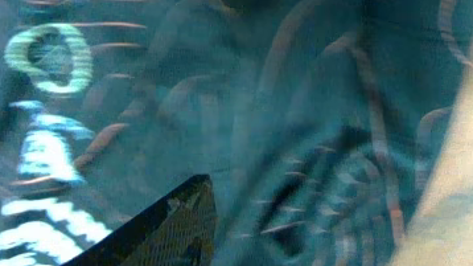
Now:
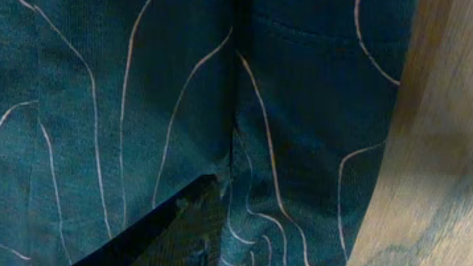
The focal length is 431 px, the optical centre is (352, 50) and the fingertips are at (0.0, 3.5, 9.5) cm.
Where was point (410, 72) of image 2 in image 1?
out of view
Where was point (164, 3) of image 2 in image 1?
[309, 6]
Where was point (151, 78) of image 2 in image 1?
[291, 59]
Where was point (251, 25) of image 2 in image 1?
[368, 22]
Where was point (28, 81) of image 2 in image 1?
[203, 61]
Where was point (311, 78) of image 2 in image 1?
[408, 57]
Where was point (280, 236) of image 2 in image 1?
[378, 177]
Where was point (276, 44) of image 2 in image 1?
[385, 35]
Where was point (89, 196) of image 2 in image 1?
[225, 152]
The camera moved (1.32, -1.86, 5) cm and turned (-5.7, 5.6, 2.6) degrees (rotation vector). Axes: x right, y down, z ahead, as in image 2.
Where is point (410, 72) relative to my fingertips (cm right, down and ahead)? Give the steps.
In image 1: out of view, so can't triangulate
Estimated depth ≈ 9.9 cm
Right of the camera = (x - centre x) · depth / focal length = (410 - 352) · 9.9 / 431 = 1.3 cm
Down from the camera = (y - centre y) · depth / focal length = (72 - 50) · 9.9 / 431 = 0.5 cm
Offset = (right, down, depth) - fingertips = (1.3, 0.5, 9.9) - (0.0, 3.5, 9.5) = (1.3, -3.0, 0.4) cm
If I closed now, would that point be between the fingertips? no
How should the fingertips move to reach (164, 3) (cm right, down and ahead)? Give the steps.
In image 1: (309, 6)
Lens distortion: small
Corrected for the turn = (309, 6) rotated by (5.7, -5.6, -2.6) degrees = (262, -36)
Shift in x = 262 - 164 = 98 px
Pixels from centre = 262 - 352 = -90 px
Depth = (focal length · move right - pixels from centre · move ahead) / shift = (431 · 1.32 - (-90) · 5) / 98 = (568.92 - (-450)) / 98 = 1018.92 / 98 = 10.4 cm
Right of the camera = (x - centre x) · depth / focal length = (164 - 352) · 10.4 / 431 = -4.5 cm
Down from the camera = (y - centre y) · depth / focal length = (3 - 50) · 10.4 / 431 = -1.1 cm
Offset = (right, down, depth) - fingertips = (-4.5, -1.1, 10.4) - (0.0, 3.5, 9.5) = (-4.5, -4.6, 0.9) cm
If I closed now, would that point be between the fingertips? no
